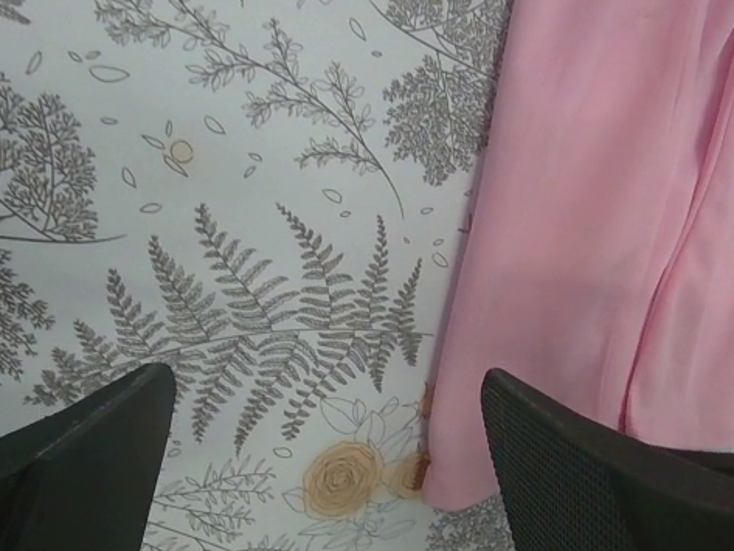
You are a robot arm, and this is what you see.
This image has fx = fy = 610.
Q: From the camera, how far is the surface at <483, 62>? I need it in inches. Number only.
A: 9.8
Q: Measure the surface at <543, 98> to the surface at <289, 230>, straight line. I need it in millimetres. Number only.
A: 126
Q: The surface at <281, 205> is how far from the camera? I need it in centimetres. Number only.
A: 22.4
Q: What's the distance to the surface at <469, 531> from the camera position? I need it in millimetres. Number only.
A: 322
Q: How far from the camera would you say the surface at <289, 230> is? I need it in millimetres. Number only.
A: 227
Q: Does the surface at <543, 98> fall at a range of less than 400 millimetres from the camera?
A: Yes.
